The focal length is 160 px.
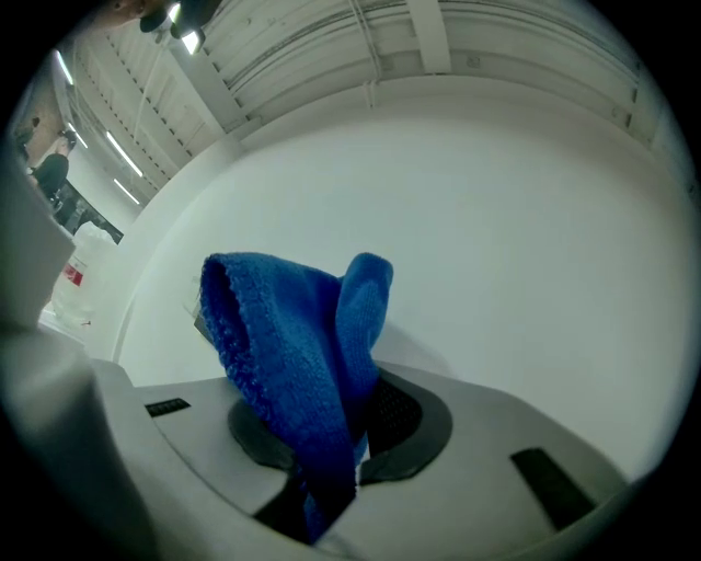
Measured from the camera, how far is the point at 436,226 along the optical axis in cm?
14.2

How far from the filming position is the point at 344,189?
0.781 ft

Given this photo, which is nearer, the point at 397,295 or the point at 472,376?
the point at 472,376

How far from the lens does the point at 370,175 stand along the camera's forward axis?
0.775 ft

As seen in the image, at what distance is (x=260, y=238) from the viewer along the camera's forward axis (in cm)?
24.7

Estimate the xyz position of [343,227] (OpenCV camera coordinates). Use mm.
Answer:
(-9, -59, 186)

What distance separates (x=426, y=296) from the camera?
0.369ft

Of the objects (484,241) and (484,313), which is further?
(484,241)

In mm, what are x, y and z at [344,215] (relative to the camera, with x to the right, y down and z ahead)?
(-9, -79, 199)

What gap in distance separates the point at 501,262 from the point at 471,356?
0.078 meters

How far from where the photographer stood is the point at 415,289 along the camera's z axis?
11.9 cm

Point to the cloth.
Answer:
(295, 361)

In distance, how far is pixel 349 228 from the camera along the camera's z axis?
0.593 ft

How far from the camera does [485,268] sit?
0.106 m

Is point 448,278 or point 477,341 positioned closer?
point 477,341

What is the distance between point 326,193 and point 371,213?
0.110 m

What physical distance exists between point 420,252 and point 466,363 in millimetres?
91

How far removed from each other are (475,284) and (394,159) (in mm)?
252
